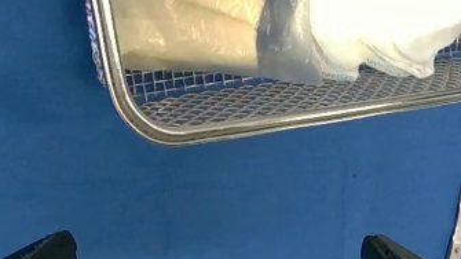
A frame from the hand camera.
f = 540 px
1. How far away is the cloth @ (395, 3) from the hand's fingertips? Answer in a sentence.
Measured at the fingertips, my distance to the cloth @ (395, 3) is 0.183 m.
